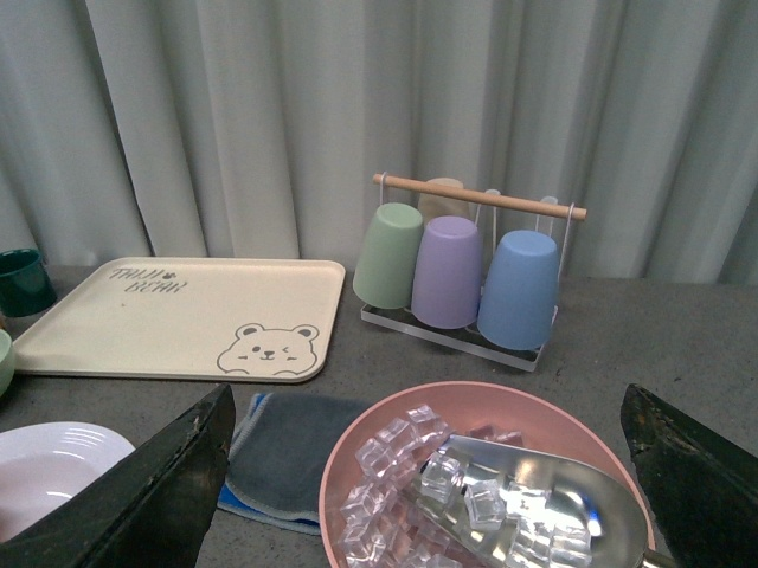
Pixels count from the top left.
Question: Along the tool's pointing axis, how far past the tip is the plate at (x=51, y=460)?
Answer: 20.1 cm

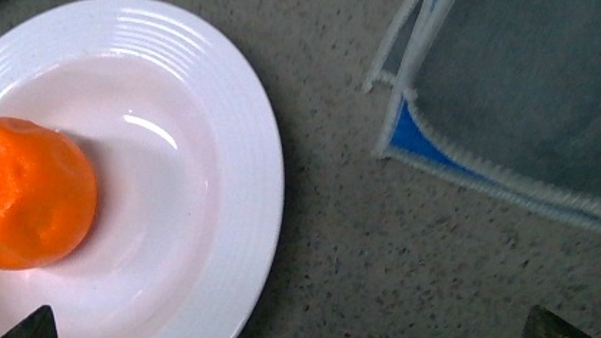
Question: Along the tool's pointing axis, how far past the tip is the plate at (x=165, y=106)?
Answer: 20.3 cm

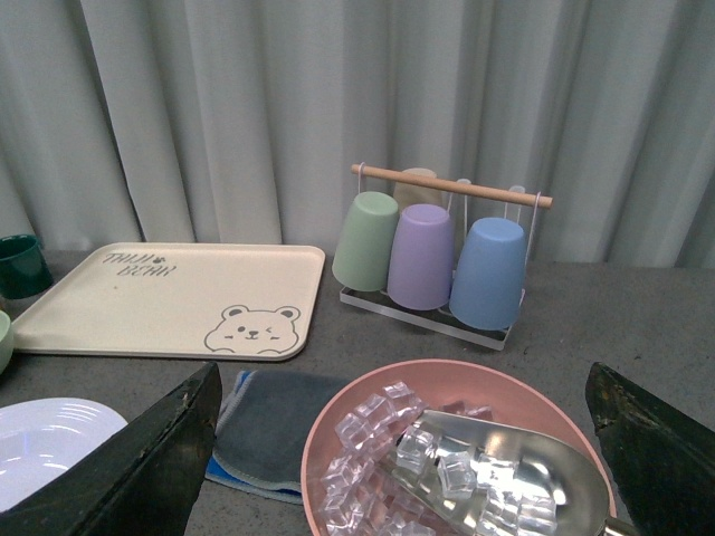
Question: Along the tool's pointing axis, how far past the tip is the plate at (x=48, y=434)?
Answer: 20.3 cm

